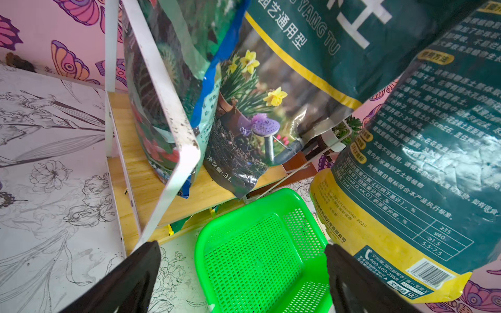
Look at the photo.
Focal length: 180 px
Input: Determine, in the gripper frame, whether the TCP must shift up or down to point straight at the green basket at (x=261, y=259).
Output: For pointing at the green basket at (x=261, y=259), the required vertical shift in the gripper's frame is down.
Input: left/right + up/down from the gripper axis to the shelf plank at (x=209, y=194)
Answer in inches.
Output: The alignment correction needed for the shelf plank at (x=209, y=194) in the gripper's own frame is 1.9in left and 3.1in down.
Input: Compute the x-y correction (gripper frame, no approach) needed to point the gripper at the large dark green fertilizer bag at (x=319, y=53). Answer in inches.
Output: It's 2.7in right and 3.6in up in the gripper's frame.
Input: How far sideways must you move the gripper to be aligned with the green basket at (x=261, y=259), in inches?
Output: Best guess: 2.1in right.
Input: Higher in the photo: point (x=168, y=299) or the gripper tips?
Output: The gripper tips are higher in the photo.
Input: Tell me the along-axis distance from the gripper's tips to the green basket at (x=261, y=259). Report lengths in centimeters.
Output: Looks like 23.8cm.
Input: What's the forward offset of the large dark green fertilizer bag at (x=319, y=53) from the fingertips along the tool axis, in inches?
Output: 4.6in ahead.
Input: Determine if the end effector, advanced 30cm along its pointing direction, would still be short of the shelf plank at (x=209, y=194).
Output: no
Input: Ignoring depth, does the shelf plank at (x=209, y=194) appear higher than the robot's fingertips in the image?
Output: Yes.
